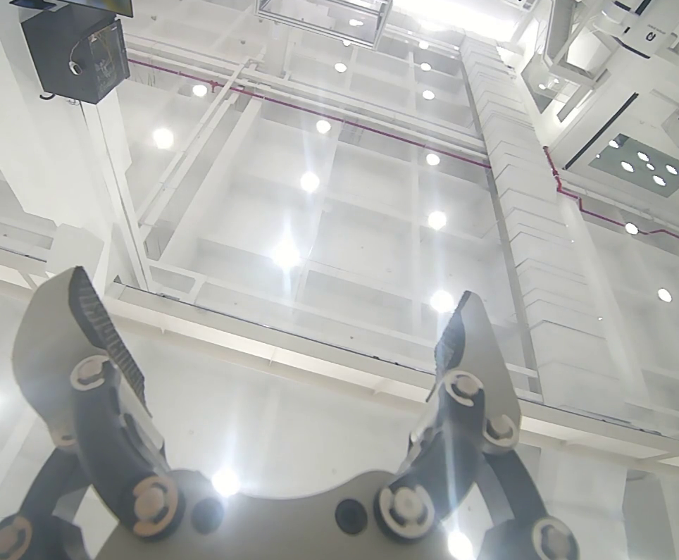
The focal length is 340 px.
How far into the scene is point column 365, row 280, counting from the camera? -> 3.534 m.
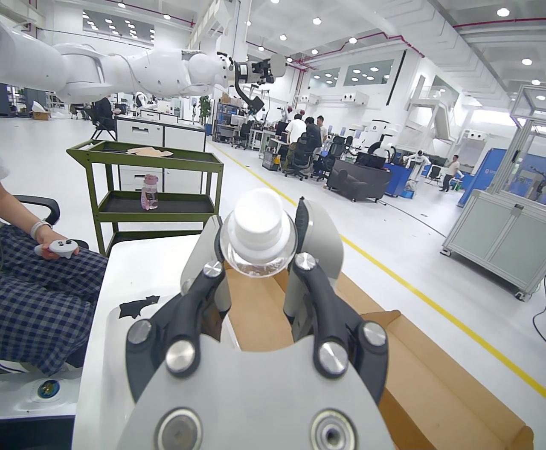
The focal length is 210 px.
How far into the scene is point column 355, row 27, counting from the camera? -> 4.037 m.
